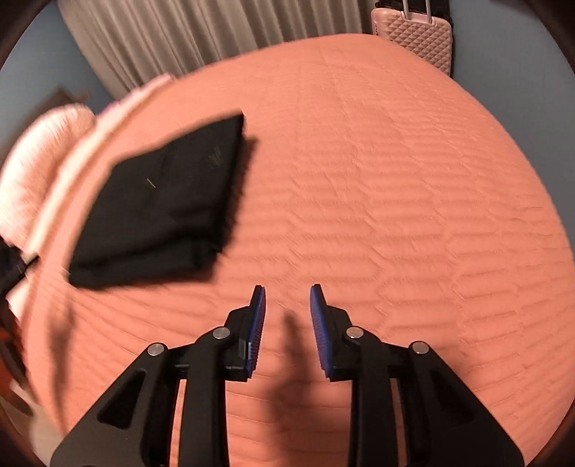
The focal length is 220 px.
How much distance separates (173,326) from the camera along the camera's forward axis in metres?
0.17

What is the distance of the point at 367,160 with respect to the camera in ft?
0.76

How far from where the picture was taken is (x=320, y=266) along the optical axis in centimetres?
17.5

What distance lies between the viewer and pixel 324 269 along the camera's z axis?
0.17m

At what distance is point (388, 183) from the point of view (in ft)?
0.68

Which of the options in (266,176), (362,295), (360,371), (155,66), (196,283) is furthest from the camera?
(155,66)

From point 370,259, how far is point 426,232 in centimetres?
6.2

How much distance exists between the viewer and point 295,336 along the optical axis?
148mm

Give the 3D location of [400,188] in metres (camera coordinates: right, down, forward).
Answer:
(0.117, -0.047, 0.201)

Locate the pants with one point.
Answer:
(161, 200)

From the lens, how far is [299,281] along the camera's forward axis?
172 millimetres

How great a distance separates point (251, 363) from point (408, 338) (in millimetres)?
119

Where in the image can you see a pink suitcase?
(417,32)

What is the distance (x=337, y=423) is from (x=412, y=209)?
18.9 centimetres

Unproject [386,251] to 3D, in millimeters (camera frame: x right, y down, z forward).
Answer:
(83, 13, 170)

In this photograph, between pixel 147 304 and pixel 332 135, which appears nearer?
pixel 147 304

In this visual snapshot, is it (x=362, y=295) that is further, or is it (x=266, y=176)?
(x=266, y=176)

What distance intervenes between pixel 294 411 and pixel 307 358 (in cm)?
4.1

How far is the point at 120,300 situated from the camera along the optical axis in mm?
197
